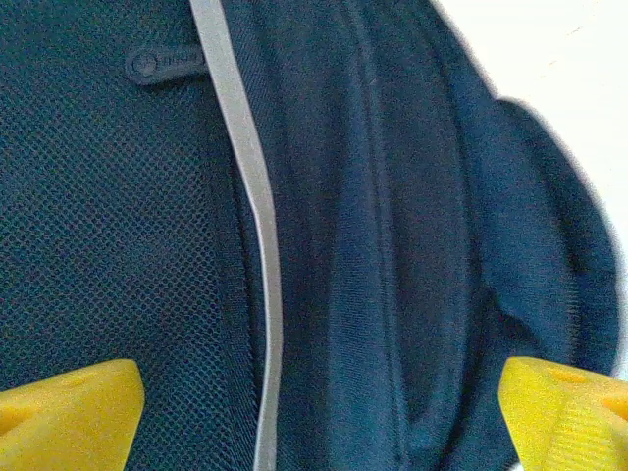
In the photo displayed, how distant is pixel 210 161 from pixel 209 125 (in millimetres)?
12

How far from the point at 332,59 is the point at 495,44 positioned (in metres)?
0.135

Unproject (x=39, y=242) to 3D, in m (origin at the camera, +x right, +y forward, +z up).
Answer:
(-0.078, 0.109, -0.002)

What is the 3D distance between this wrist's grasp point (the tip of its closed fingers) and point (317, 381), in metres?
0.037

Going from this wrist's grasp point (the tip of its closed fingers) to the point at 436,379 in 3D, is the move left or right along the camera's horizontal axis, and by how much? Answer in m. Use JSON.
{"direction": "right", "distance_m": 0.041}

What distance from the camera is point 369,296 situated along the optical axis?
125 mm

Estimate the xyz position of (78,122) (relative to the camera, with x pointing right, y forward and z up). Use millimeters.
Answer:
(-71, 115, 34)

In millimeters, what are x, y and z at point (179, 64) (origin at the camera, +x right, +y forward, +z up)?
(-42, 119, 53)

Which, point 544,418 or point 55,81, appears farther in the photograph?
point 55,81

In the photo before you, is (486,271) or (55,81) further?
(486,271)

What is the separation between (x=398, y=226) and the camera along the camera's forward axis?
136mm

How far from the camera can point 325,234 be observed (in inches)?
4.96

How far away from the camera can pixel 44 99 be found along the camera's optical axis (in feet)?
0.376

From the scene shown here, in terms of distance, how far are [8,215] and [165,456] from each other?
0.270 ft

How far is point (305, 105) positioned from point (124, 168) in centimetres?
5.9

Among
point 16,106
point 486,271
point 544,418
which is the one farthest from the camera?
point 486,271

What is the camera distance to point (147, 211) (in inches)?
4.49

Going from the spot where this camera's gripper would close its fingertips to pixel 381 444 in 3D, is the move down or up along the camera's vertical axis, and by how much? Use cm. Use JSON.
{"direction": "down", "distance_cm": 3.4}

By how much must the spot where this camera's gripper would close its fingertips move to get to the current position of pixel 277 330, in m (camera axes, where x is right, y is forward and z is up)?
(-0.013, 0.025, 0.006)

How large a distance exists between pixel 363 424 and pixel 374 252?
5.7cm

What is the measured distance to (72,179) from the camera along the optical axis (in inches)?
4.43

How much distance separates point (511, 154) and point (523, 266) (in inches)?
1.57

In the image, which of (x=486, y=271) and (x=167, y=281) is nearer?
(x=167, y=281)

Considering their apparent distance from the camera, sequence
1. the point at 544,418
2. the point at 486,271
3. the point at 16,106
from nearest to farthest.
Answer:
the point at 544,418
the point at 16,106
the point at 486,271

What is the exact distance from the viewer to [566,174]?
0.149 metres

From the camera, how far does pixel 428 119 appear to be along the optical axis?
136 mm

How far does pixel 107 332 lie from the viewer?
110 millimetres
